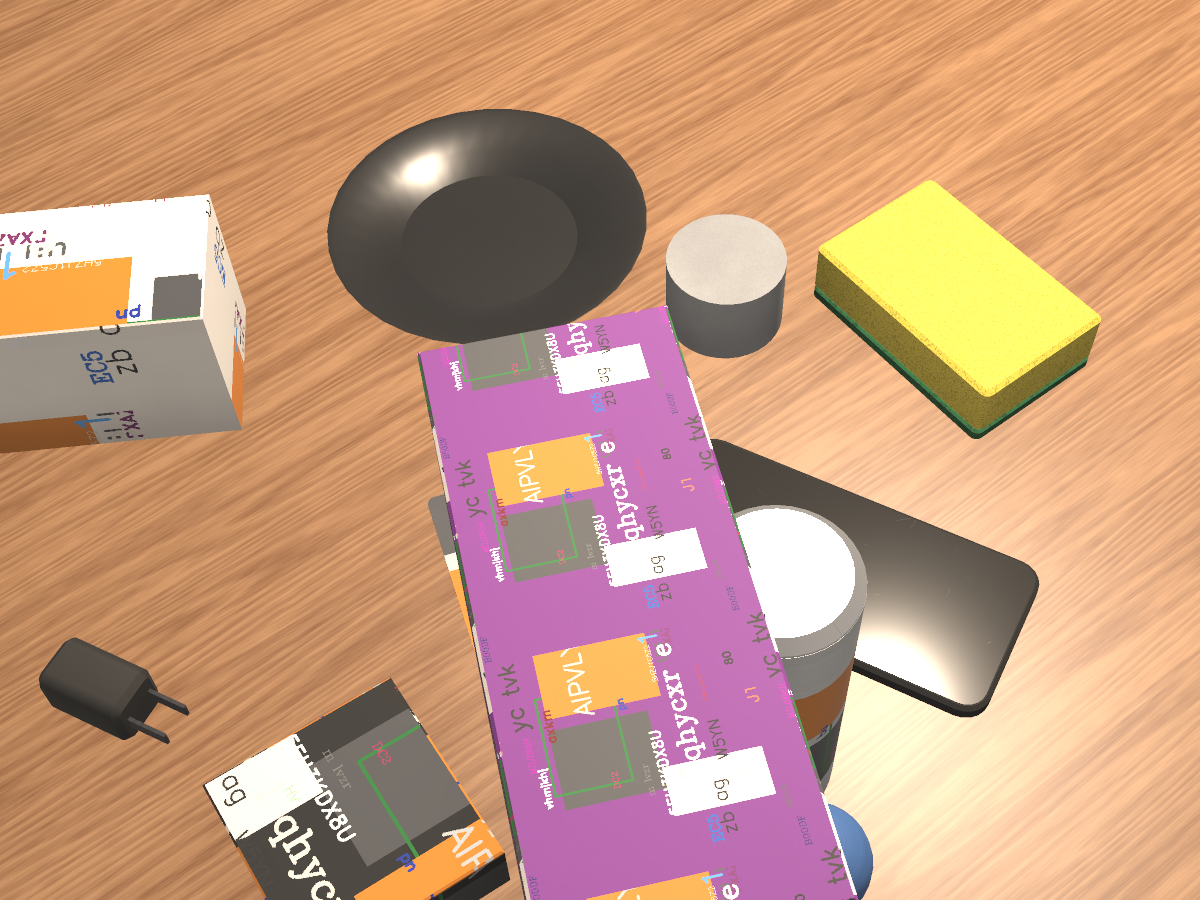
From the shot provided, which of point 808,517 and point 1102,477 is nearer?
point 808,517

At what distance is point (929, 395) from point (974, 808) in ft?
0.598

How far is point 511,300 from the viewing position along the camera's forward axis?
0.726m

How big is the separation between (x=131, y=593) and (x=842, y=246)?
32.6 centimetres

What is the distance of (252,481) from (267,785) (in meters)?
0.152

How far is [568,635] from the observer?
0.363 meters

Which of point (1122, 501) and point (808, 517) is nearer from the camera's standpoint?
point (808, 517)

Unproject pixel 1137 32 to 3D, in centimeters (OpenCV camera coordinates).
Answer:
(26.8, -20.8, 82.0)

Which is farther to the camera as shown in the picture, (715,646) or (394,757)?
(394,757)

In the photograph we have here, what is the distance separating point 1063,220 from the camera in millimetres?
749

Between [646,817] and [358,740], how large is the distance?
0.261 metres

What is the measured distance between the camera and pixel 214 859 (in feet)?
1.917

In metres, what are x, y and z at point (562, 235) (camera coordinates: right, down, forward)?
(-0.017, -0.098, 0.748)

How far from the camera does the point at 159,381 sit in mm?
662

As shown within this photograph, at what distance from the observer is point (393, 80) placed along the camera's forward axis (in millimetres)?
817

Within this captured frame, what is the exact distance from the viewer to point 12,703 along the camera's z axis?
2.044ft

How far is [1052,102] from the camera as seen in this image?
0.793 metres
